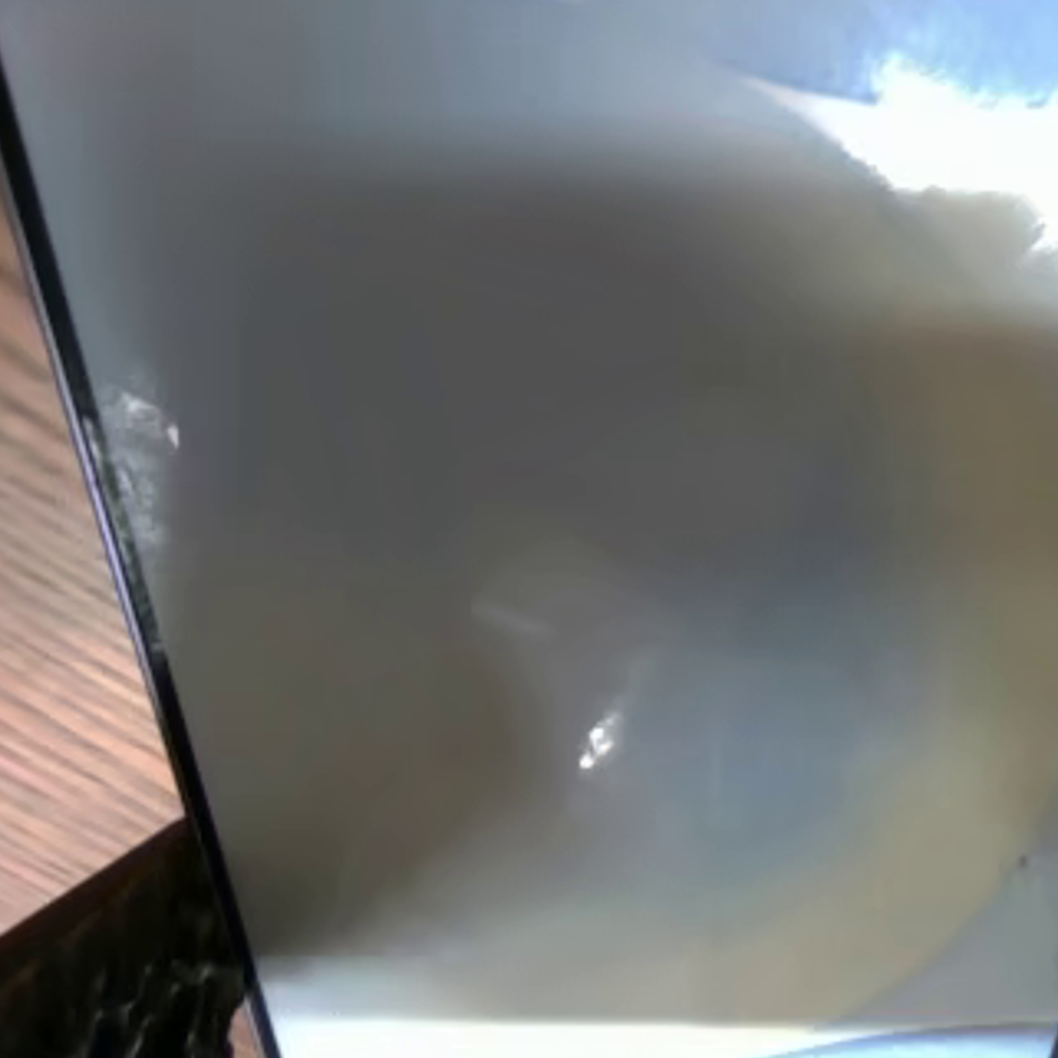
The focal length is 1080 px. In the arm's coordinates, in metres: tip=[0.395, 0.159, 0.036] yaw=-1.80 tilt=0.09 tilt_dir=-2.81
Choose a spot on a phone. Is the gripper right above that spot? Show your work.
Phone: pixel (687, 268)
Spot straight below the gripper: (674, 876)
Offset right in the picture ≈ 0.000 m
Offset up in the picture ≈ 0.056 m
Picture right, in the arm's axes = (cos(yaw), sin(yaw)) = (cos(-1.80), sin(-1.80)) = (-0.227, -0.974)
Picture up, in the arm's axes = (-sin(yaw), cos(yaw)) = (0.974, -0.227)
Move = offset right × picture right + offset up × picture up = 0.000 × (-0.227, -0.974) + 0.056 × (0.974, -0.227) = (0.055, -0.013) m
Goal = tip + move = (0.395, 0.159) + (0.055, -0.013) = (0.450, 0.146) m
Length of the move = √(0.055² + (-0.013)²) = 0.057 m
Lined up (within 0.02 m)? 0.057 ≥ 0.02, so no
